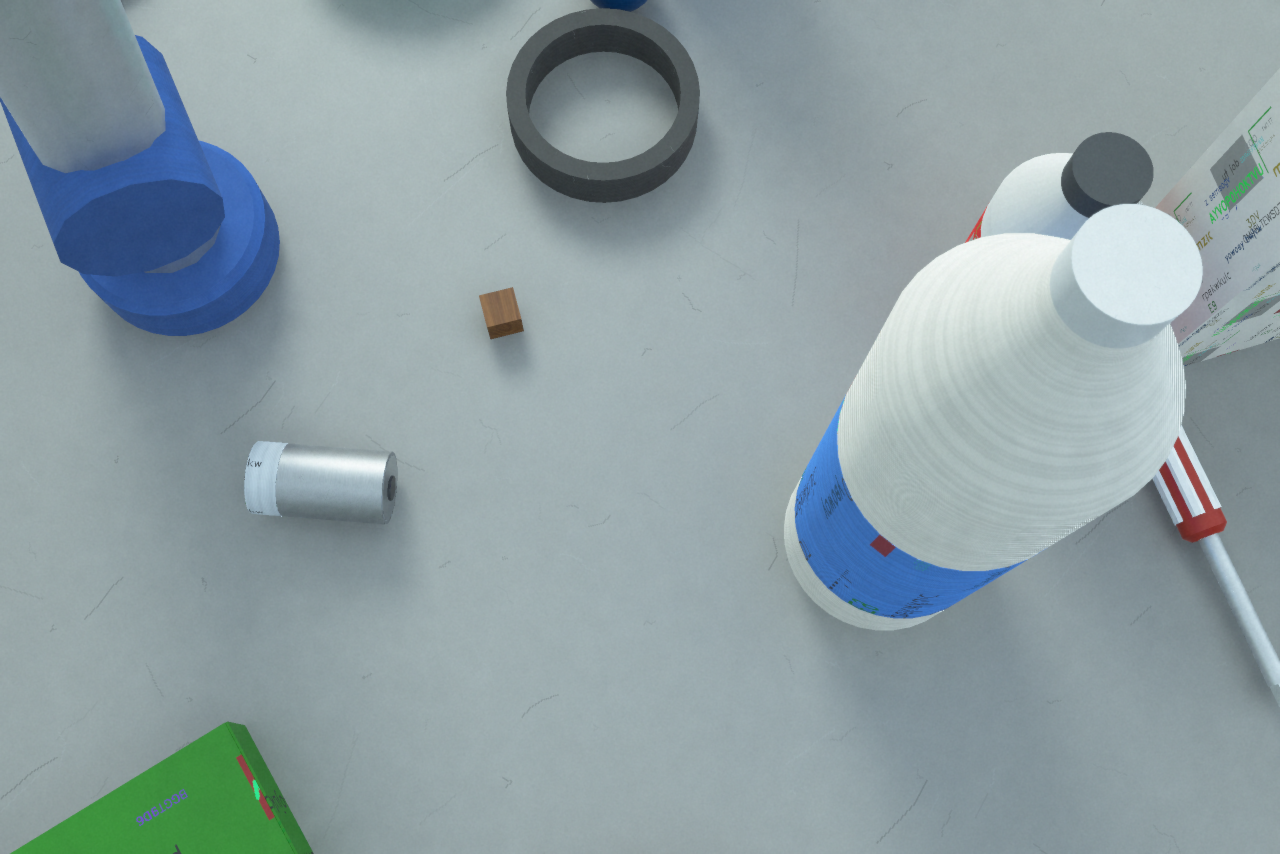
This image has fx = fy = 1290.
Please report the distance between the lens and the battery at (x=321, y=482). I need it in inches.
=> 22.2
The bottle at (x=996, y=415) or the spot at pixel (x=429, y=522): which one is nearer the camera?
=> bottle at (x=996, y=415)
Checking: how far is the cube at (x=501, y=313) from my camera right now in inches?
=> 23.8
